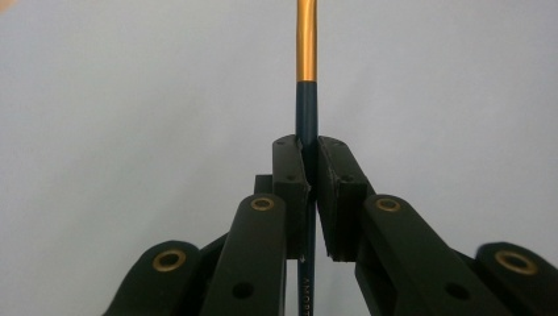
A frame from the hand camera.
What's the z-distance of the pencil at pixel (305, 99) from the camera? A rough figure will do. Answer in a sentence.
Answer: The pencil at pixel (305, 99) appears at a camera distance of 9 centimeters.
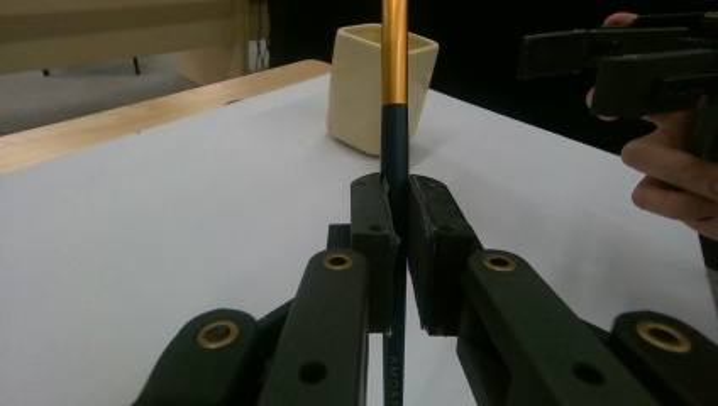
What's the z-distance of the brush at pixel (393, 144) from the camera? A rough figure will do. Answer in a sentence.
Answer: The brush at pixel (393, 144) appears at a camera distance of 9 centimeters.
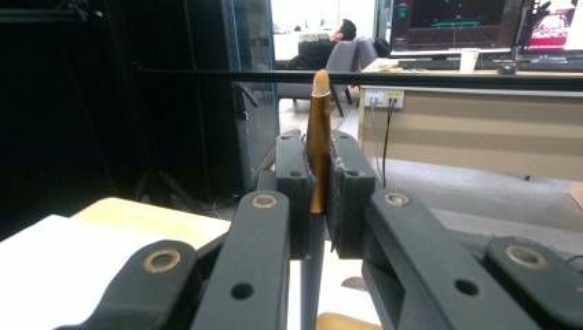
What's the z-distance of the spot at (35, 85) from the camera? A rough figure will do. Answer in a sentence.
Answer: The spot at (35, 85) appears at a camera distance of 106 centimeters.
